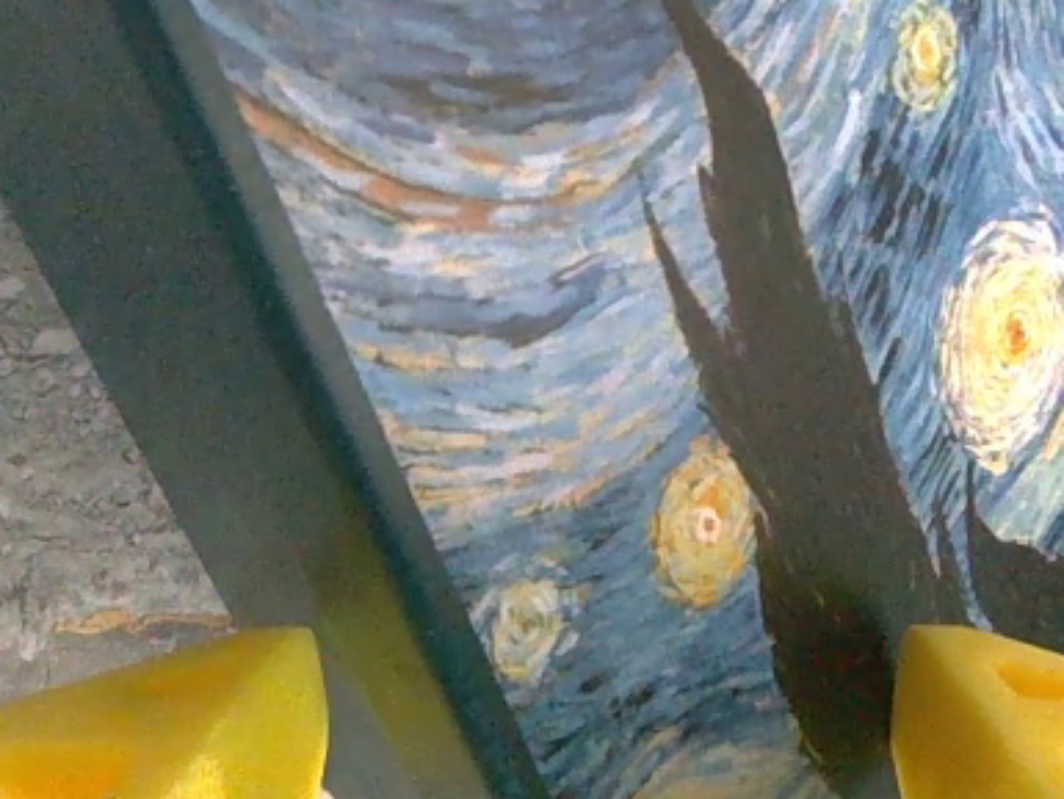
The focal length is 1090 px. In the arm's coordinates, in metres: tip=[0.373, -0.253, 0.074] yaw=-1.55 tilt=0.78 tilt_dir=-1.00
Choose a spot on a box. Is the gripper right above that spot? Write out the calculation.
Box: at (855, 114)
Spot straight below the gripper: (606, 689)
Error right in the picture: about 0.009 m
Error up in the picture: about 0.048 m
Picture right, in the arm's axes = (cos(yaw), sin(yaw)) = (cos(-1.55), sin(-1.55)) = (0.021, -1.000)
Picture up, in the arm's axes = (-sin(yaw), cos(yaw)) = (1.000, 0.021)
Move = error right * picture right + error up * picture up = 0.009 * (0.021, -1.000) + 0.048 * (1.000, 0.021) = (0.048, -0.008) m
New position = tip + move = (0.373, -0.253) + (0.048, -0.008) = (0.421, -0.261) m
Length of the move = sqrt(0.048^2 + (-0.008)^2) = 0.049 m
Lined up (within 0.02 m)? 0.049 >= 0.02, so no
